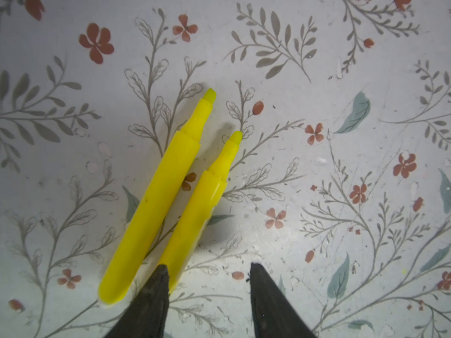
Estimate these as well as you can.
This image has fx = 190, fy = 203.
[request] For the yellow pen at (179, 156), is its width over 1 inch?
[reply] nope
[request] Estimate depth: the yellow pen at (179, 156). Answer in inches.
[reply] about 3.7 inches
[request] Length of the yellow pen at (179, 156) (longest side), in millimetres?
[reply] about 118 millimetres
